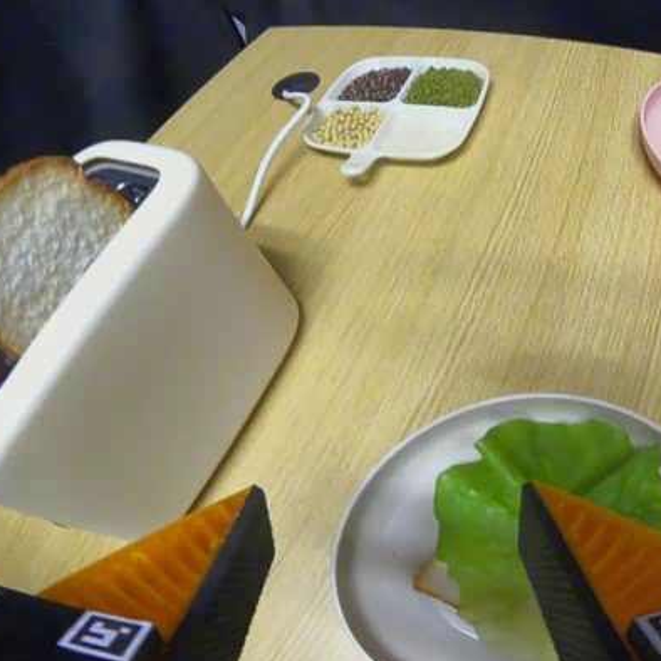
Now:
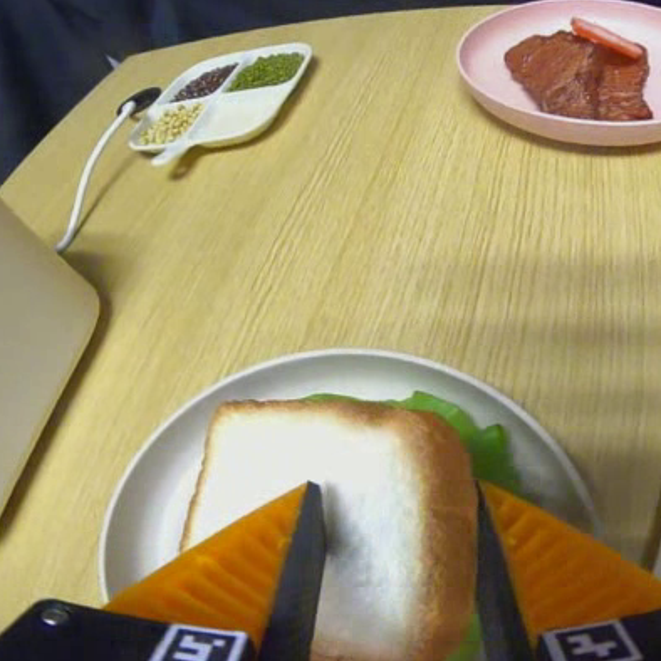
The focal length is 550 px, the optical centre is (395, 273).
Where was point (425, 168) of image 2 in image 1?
[607, 224]
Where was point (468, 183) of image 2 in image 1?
[645, 247]
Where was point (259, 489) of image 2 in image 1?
hidden
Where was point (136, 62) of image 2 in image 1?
[281, 37]
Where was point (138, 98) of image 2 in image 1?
[297, 82]
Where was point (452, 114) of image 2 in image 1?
[627, 174]
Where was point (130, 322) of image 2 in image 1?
[327, 330]
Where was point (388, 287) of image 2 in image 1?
[579, 335]
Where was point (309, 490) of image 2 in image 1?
hidden
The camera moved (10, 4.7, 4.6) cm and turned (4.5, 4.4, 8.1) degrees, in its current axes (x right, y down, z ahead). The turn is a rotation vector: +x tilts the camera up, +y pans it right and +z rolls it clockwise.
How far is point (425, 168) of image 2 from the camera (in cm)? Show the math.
In image 1: (607, 224)
Lens distortion: too large to triangulate
Estimated depth ≈ 34.4 cm
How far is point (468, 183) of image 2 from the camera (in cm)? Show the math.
In image 1: (645, 247)
Lens distortion: too large to triangulate
Estimated depth ≈ 32.5 cm
